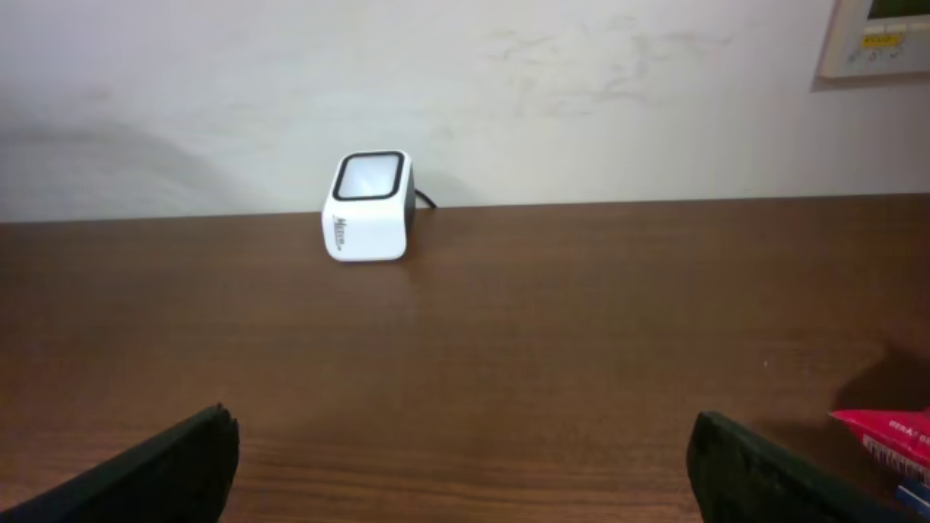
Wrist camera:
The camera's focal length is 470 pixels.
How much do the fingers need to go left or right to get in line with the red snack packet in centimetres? 20.5 cm to the right
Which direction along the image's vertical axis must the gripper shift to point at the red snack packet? down
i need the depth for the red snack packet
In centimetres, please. approx. 22.3 cm
